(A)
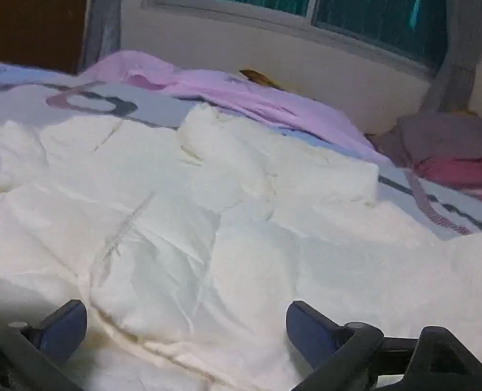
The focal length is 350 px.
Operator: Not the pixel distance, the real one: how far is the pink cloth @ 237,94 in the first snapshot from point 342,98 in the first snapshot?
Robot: 1.184 m
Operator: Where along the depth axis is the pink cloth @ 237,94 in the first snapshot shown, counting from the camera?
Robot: 0.724 m
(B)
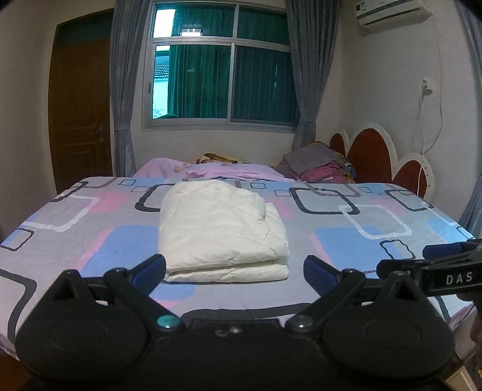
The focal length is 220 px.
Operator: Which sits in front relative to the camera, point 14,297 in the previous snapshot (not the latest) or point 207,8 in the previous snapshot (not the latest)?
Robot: Point 14,297 in the previous snapshot (not the latest)
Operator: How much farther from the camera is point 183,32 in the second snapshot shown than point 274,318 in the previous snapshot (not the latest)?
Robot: 1.553 m
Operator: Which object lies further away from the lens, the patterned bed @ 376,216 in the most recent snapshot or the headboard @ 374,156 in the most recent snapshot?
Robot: The headboard
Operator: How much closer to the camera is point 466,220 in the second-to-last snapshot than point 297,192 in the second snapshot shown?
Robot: 0.363 m
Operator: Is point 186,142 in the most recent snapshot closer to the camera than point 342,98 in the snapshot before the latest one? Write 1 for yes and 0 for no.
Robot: 0
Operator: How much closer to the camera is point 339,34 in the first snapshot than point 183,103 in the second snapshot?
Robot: 0.386 m
